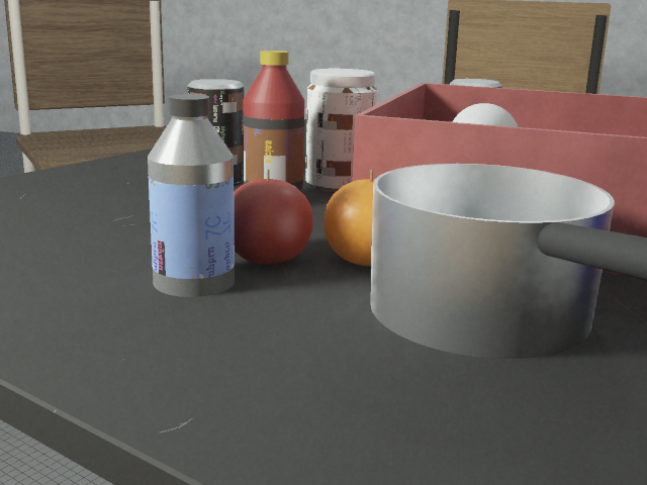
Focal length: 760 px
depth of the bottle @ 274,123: 80.0 centimetres
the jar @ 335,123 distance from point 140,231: 26.8 centimetres
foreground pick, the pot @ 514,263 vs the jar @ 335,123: The pot
